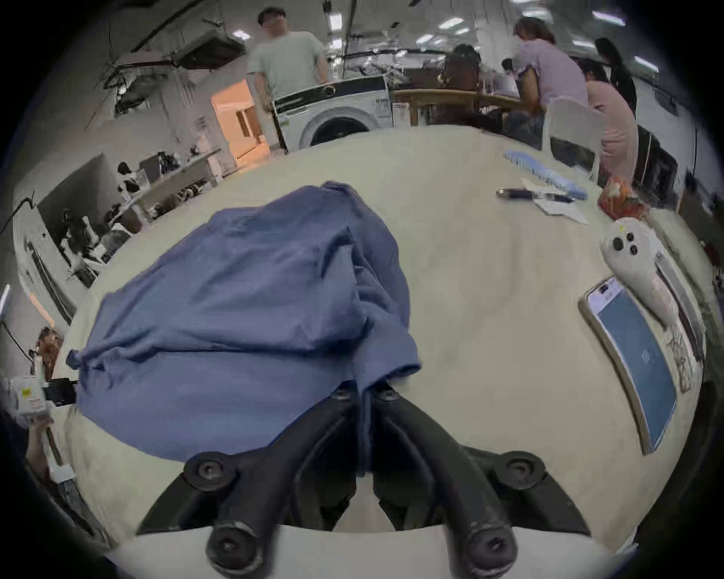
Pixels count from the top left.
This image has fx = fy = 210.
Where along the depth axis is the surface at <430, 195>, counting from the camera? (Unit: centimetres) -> roughly 23.1 centimetres
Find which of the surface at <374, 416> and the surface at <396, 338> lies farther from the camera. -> the surface at <396, 338>
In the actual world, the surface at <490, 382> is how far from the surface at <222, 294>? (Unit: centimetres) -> roughly 20.6 centimetres
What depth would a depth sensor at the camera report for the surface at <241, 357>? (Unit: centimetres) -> roughly 12.9 centimetres
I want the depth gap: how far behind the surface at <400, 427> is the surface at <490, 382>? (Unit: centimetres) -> roughly 2.7 centimetres
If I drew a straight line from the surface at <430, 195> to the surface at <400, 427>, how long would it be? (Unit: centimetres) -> roughly 24.1 centimetres
